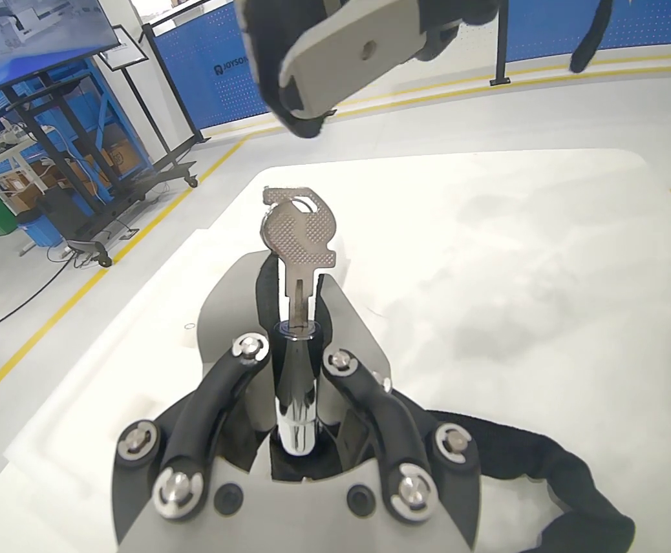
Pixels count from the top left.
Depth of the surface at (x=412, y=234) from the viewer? Approximately 1.3 ft
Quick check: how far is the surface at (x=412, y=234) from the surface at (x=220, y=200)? Approximately 6.3 ft
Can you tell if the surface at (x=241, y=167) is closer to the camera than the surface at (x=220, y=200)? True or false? False
